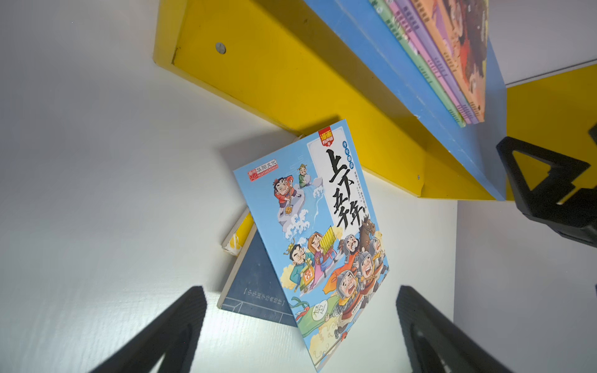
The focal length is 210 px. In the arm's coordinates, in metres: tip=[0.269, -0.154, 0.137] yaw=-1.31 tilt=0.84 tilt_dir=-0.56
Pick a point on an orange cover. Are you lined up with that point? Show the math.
Orange cover: pixel (455, 20)
Spot straight below the gripper: (213, 244)
Offset right in the picture ≈ 0.113 m
Offset up in the picture ≈ 0.160 m
Picture right, in the arm's axes = (cos(yaw), sin(yaw)) = (cos(-1.31), sin(-1.31)) = (0.258, -0.966)
Picture up, in the arm's axes = (-sin(yaw), cos(yaw)) = (0.966, 0.258)
Move = offset right × picture right + offset up × picture up = 0.113 × (0.258, -0.966) + 0.160 × (0.966, 0.258) = (0.184, -0.068) m
New position = tip + move = (0.269, -0.154) + (0.184, -0.068) = (0.453, -0.222) m
Length of the move = √(0.184² + (-0.068)²) = 0.196 m
Lined up (within 0.02 m)? 0.196 ≥ 0.02, so no
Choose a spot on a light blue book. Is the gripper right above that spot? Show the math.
Light blue book: pixel (303, 187)
Spot straight below the gripper: (213, 244)
Offset right in the picture ≈ 0.086 m
Offset up in the picture ≈ 0.051 m
Picture right, in the arm's axes = (cos(yaw), sin(yaw)) = (cos(-1.31), sin(-1.31)) = (0.258, -0.966)
Picture up, in the arm's axes = (-sin(yaw), cos(yaw)) = (0.966, 0.258)
Move = offset right × picture right + offset up × picture up = 0.086 × (0.258, -0.966) + 0.051 × (0.966, 0.258) = (0.071, -0.070) m
New position = tip + move = (0.269, -0.154) + (0.071, -0.070) = (0.340, -0.224) m
Length of the move = √(0.071² + (-0.070)²) = 0.100 m
Lined up (within 0.02 m)? 0.100 ≥ 0.02, so no
